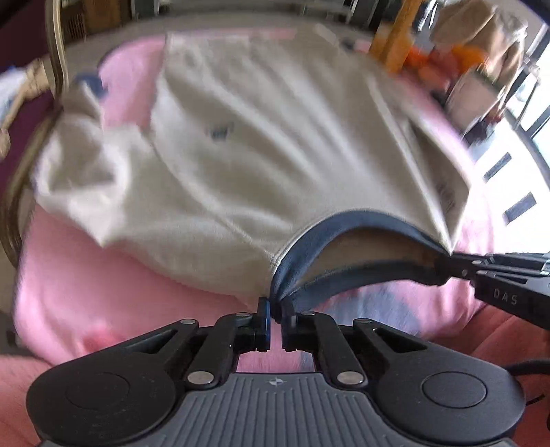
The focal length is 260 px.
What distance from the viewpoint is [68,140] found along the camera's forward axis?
0.761 ft

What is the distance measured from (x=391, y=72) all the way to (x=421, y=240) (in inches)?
18.34

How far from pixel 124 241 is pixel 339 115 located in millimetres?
318

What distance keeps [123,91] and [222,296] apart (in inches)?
14.60

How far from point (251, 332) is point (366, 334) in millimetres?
44

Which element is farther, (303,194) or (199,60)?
(199,60)

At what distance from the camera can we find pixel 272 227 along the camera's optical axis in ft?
0.75

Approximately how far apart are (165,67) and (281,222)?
0.38 metres

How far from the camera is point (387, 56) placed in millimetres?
397

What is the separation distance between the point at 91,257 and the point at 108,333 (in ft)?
0.26

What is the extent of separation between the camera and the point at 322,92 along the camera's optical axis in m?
0.35

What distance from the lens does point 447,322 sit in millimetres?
230

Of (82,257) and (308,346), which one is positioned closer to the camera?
(308,346)

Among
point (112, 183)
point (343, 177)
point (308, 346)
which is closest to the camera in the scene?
point (308, 346)

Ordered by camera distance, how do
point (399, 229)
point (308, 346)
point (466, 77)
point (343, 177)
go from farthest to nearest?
point (466, 77) > point (343, 177) > point (399, 229) > point (308, 346)

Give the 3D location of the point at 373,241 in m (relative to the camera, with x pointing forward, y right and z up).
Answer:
(0.189, 0.074, 0.001)

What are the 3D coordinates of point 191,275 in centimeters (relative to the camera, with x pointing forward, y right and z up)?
(19.8, -7.0, -2.6)

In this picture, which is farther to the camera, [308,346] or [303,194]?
[303,194]

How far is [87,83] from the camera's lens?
0.835ft

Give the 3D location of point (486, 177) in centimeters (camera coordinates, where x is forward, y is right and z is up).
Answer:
(36.2, 40.3, 12.6)

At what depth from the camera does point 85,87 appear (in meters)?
0.25

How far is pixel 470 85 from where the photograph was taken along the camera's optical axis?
33.2 centimetres

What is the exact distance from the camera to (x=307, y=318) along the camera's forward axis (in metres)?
0.10
